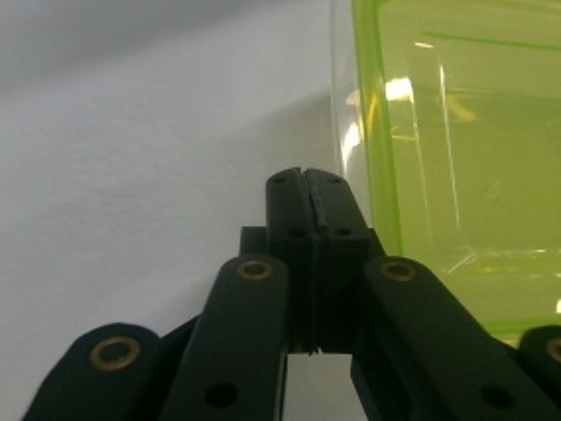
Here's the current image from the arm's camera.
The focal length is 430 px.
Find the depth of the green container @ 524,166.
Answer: Roughly 6.9in.
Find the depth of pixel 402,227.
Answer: Roughly 6.1in.
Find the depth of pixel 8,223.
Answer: Roughly 4.9in.
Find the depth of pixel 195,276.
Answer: Roughly 5.2in.
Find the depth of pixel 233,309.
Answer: Roughly 2.7in.
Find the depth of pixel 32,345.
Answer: Roughly 4.6in.
